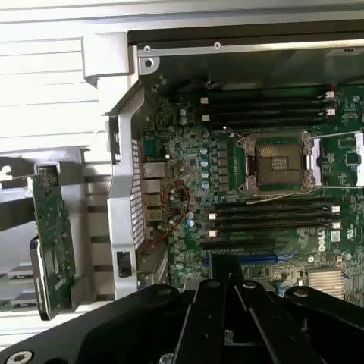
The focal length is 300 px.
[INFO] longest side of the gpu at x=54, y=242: 16.1 cm
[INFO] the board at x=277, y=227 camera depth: 36.6 cm
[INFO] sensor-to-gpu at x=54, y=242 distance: 32.7 cm
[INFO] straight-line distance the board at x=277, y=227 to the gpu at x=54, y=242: 25.8 cm
